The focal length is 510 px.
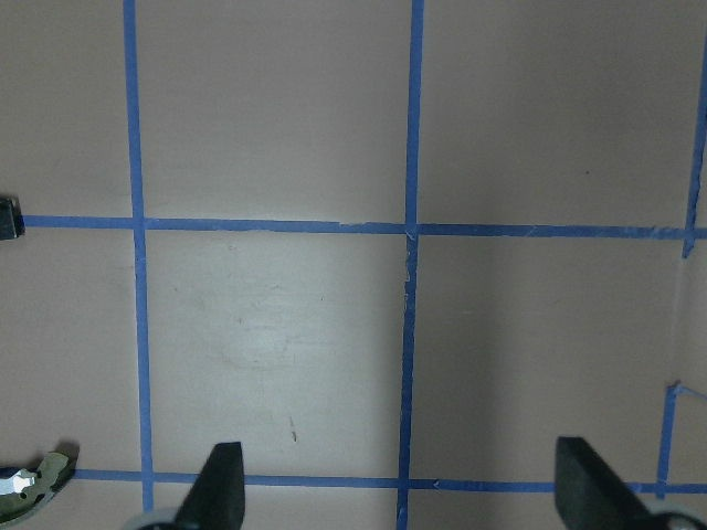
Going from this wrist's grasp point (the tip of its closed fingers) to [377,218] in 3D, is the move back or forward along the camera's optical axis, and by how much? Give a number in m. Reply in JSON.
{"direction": "forward", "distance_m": 0.288}

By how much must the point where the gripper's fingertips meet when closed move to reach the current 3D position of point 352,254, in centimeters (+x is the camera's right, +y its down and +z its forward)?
(-1.6, -6.9, 29.3)

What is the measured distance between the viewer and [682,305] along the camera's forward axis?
0.456 metres

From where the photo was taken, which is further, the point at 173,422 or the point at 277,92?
the point at 173,422

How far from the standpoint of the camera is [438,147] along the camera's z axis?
1.443ft

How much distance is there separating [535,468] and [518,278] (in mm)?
181

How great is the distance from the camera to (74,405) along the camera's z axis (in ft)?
1.560

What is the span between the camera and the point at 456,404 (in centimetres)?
47.1

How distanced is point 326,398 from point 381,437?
0.064 meters

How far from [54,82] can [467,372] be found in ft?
1.448

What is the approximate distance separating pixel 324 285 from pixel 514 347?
0.180 m

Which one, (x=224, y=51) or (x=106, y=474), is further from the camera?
(x=106, y=474)

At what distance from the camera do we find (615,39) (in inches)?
16.76

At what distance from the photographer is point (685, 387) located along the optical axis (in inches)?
18.32

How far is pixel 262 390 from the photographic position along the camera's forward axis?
0.472 meters

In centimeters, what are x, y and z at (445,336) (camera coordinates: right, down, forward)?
(8.1, 6.2, 46.2)

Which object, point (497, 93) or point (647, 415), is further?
point (647, 415)

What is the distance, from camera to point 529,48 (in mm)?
428

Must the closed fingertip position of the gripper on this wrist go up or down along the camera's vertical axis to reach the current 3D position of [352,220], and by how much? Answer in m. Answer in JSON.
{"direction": "up", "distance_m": 0.099}

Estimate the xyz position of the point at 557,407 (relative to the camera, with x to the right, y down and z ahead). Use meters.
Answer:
(0.184, 0.129, 0.470)

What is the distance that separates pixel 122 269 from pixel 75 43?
196 millimetres

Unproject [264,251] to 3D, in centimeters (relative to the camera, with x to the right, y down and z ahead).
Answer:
(-8.1, -1.4, 45.4)

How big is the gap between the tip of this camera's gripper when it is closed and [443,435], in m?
0.337

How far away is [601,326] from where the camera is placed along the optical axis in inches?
18.07

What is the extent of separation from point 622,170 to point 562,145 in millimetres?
56
